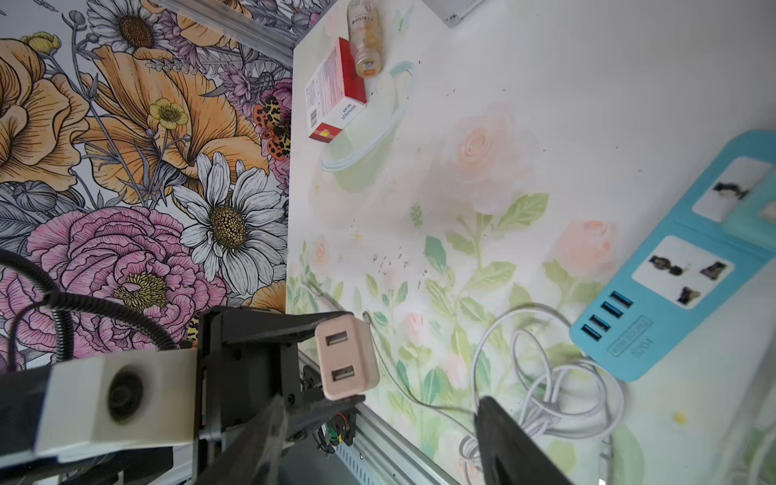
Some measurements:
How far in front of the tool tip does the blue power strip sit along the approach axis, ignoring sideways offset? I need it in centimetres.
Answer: 9.4 cm
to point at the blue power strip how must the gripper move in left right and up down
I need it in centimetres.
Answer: right by 20.2 cm, up by 0.3 cm
